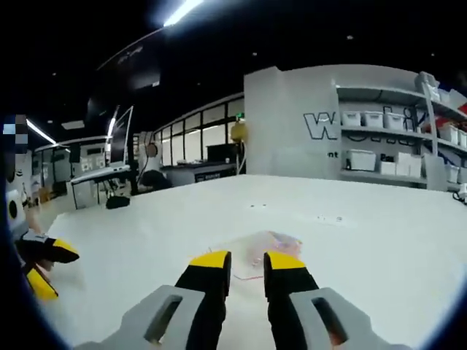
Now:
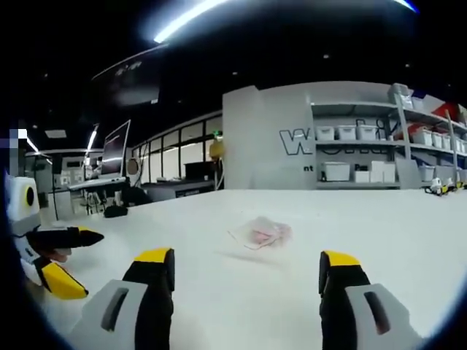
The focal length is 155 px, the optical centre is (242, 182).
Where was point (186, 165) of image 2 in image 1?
[208, 147]
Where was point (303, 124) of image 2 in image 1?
[328, 107]
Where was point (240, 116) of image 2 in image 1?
[262, 98]
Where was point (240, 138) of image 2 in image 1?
[263, 121]
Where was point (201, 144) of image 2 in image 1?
[223, 126]
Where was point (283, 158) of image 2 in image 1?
[307, 142]
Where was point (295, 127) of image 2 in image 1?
[319, 111]
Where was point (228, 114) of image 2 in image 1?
[250, 96]
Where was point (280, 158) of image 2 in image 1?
[304, 142]
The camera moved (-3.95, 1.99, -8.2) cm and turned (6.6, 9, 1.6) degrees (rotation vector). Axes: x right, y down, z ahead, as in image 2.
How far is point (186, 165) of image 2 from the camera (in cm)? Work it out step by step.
Same point in image 1: (208, 147)
Lens distortion: small
With the camera's turn undone = (208, 147) rotated by (-6.6, -9, -1.6) degrees = (181, 165)
Disparity in x = 181 − 186 = -5 px, too small to triangulate
Depth by eye ≈ 391.0 cm
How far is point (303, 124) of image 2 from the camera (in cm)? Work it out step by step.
Same point in image 1: (328, 107)
Lens distortion: too large to triangulate
Depth by eye ≈ 244.9 cm
